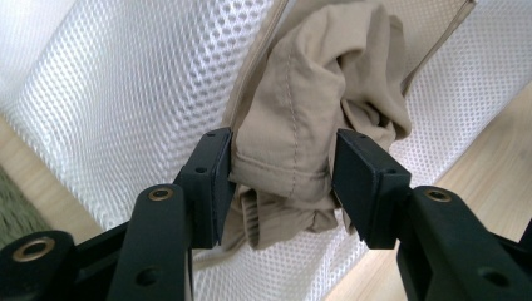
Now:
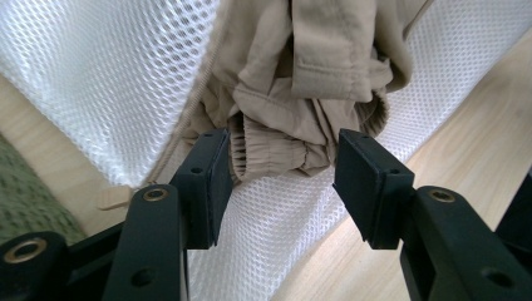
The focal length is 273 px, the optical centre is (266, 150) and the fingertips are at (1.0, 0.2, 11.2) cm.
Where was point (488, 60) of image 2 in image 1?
[490, 111]
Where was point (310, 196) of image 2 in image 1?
[316, 250]
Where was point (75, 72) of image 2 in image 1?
[95, 141]
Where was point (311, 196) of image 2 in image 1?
[318, 250]
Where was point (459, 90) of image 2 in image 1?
[462, 140]
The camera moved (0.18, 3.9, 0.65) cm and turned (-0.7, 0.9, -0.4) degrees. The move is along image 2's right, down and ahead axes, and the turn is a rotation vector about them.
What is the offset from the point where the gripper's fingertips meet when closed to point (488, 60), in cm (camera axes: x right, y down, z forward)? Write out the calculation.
In image 1: (490, 111)
Lens distortion: small
Without the rotation = (490, 111) rotated by (0.7, -0.9, 0.4) degrees = (484, 110)
Disparity in y = 110 − 60 = 50 px
Pixels from centre = 110 − 150 = -40 px
Depth = (focal length × move down − pixels from centre × move ahead) / disparity = (273 × 3.9 − (-40) × 0.65) / 50 = (1064.7 − (-26)) / 50 = 1090.7 / 50 = 21.8 cm
Right of the camera ≈ 18.0 cm
Down from the camera ≈ -7.3 cm
Offset = (right, down, depth) − fingertips = (18.0, -7.3, 21.8) − (1.0, 0.2, 11.2) = (17.0, -7.5, 10.6) cm
Between the fingers? no
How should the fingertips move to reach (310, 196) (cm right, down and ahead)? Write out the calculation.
In image 1: (316, 250)
Lens distortion: small
Without the rotation = (316, 250) rotated by (0.7, -0.9, 0.4) degrees = (311, 246)
Disparity in y = 246 − 196 = 50 px
Pixels from centre = 246 − 150 = 96 px
Depth = (focal length × move down − pixels from centre × move ahead) / disparity = (273 × 3.9 − 96 × 0.65) / 50 = (1064.7 − 62.4) / 50 = 1002.3 / 50 = 20.0 cm
Right of the camera = (x − centre x) × depth / focal length = (310 − 266) × 20.0 / 273 = 3.2 cm
Down from the camera = (y − centre y) × depth / focal length = (196 − 150) × 20.0 / 273 = 3.4 cm
Offset = (right, down, depth) − fingertips = (3.2, 3.4, 20.0) − (1.0, 0.2, 11.2) = (2.2, 3.2, 8.8) cm
Between the fingers? no
